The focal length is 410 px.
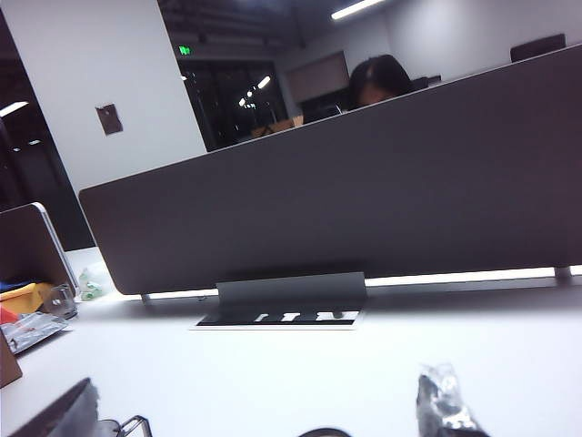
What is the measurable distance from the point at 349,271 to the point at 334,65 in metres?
4.979

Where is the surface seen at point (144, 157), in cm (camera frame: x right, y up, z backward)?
(-121.7, 47.4, -331.9)

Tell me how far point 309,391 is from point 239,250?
41.4cm

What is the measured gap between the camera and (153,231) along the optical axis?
3.352ft

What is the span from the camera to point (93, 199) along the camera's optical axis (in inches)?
42.58

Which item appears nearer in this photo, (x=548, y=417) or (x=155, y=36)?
(x=548, y=417)

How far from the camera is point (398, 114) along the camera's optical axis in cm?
66.5

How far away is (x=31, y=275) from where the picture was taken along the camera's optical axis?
136.1 cm

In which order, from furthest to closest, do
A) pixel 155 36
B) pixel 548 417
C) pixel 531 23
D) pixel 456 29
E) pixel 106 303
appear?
1. pixel 456 29
2. pixel 531 23
3. pixel 155 36
4. pixel 106 303
5. pixel 548 417

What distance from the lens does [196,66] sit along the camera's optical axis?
476.9 cm

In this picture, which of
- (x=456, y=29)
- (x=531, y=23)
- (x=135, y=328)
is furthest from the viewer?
(x=456, y=29)

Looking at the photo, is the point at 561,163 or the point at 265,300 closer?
the point at 561,163

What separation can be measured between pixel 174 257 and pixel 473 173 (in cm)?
70.7

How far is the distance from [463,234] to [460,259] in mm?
47

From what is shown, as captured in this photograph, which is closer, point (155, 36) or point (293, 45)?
point (155, 36)

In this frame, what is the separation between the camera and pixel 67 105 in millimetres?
3018

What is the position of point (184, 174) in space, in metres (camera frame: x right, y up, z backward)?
(-0.248, 0.095, -0.915)

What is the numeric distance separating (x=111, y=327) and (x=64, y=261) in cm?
39.6

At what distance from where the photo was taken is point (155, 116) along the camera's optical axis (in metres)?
3.363

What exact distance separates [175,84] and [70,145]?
0.954 m

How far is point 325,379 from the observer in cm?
57.6

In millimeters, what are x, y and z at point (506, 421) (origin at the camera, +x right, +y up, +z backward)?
(215, -208, -424)

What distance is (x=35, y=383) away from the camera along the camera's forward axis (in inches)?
32.93
